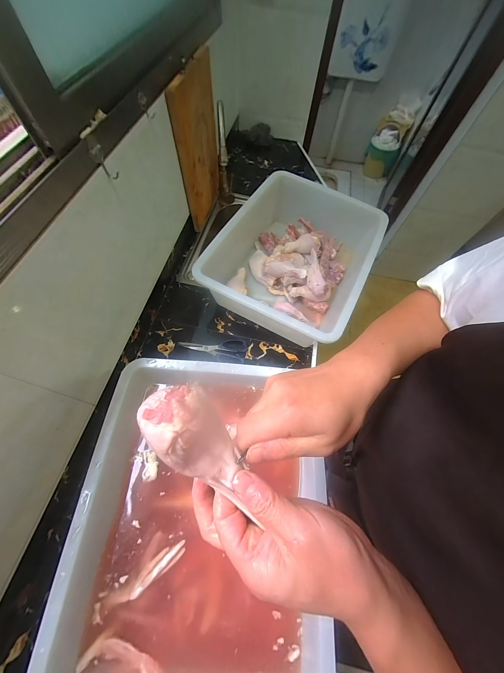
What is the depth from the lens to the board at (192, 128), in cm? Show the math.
Edge pixels: (186, 64), (200, 232)
Actual size across the view ~ 52.9 cm
Apparent size = sqrt((200 - 186)**2 + (232 - 64)**2) = 169 px
Focal length ~ 240 px
Depth = focal length * actual size / apparent size = 240 * 52.9 / 169 = 75.1 cm
